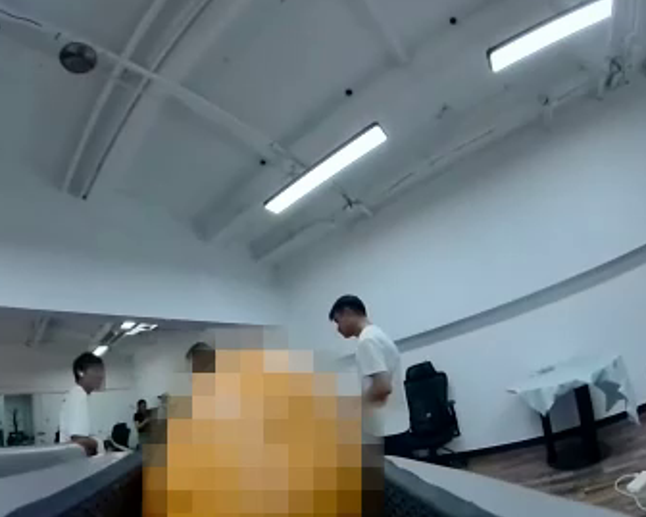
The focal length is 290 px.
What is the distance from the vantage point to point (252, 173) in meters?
3.270

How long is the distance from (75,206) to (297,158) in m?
2.254

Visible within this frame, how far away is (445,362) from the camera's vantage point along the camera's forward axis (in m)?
3.177

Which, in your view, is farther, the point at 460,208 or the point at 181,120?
the point at 460,208

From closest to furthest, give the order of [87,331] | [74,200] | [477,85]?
[74,200], [477,85], [87,331]

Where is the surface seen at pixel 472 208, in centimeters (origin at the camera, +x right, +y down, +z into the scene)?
(170.6, -59.9, 335.9)

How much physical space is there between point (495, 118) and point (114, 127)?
12.403 ft

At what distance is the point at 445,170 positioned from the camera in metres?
3.613

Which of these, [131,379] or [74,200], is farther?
[131,379]

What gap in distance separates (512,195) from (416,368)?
7.230ft

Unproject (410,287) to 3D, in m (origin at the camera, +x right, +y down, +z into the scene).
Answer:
(1.059, 0.326, 3.567)

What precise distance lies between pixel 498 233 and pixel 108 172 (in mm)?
4057

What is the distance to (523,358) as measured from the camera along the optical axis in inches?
108.86

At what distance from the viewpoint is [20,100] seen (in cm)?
147.5

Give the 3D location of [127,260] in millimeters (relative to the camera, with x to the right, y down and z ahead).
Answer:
(-2000, -47, 2614)

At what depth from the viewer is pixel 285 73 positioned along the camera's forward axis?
2.375 metres

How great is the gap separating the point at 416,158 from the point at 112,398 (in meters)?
6.473

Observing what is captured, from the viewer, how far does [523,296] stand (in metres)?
2.906

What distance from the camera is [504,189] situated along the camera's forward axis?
320.3cm

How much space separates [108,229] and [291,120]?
7.118 feet

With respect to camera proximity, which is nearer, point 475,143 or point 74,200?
point 74,200

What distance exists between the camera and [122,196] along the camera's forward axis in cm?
283.5

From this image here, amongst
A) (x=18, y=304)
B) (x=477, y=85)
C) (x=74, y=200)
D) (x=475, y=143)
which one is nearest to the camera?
(x=18, y=304)
